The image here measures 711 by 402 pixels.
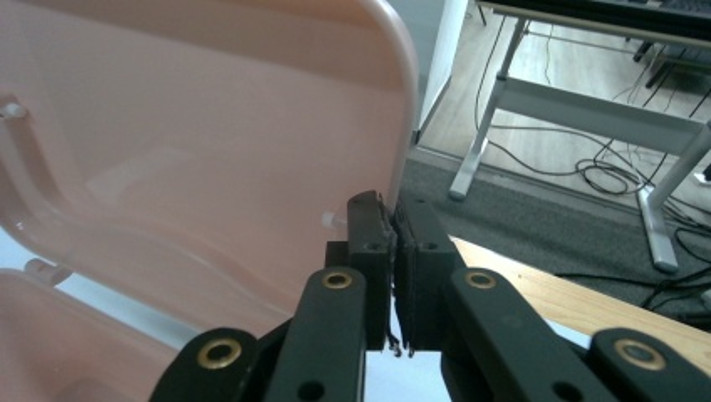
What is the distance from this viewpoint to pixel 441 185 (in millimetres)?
1515

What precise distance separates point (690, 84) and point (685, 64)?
0.415ft

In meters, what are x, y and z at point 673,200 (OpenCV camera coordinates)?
(1.392, -0.002, 1.582)

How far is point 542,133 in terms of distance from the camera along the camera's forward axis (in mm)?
1901

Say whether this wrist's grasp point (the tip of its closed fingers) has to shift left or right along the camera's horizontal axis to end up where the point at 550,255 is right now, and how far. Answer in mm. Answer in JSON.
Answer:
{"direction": "right", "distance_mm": 680}

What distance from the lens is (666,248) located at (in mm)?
1316

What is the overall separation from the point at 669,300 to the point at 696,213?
0.599 metres

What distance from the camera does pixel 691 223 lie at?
4.839ft

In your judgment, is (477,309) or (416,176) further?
(416,176)

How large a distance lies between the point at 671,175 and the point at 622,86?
1095 mm

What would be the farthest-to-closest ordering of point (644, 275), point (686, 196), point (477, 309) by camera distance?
point (686, 196) > point (644, 275) > point (477, 309)

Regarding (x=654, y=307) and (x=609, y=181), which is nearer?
(x=654, y=307)

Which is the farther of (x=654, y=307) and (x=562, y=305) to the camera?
(x=654, y=307)

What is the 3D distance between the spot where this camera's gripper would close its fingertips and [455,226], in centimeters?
128.3

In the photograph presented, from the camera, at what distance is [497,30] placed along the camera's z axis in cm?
285.4

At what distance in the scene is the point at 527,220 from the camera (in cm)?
139.9

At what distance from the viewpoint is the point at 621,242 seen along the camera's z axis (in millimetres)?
1358

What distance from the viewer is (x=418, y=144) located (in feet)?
5.624

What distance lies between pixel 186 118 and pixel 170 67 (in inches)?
0.95

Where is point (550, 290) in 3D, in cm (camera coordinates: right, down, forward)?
(21.6, 9.9, 39.9)

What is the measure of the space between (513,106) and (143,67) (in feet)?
5.088

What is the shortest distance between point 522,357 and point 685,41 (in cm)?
95.8

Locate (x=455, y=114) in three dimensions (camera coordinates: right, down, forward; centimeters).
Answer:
(53.9, -46.2, 195.7)

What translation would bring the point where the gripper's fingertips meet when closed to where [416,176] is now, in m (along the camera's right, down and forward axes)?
(0.252, -0.107, 1.428)

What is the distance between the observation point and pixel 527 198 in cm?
149.6

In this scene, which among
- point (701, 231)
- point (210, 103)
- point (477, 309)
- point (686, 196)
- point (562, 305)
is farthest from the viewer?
point (686, 196)

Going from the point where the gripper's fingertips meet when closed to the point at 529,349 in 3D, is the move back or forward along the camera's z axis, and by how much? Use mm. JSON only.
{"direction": "back", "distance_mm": 59}
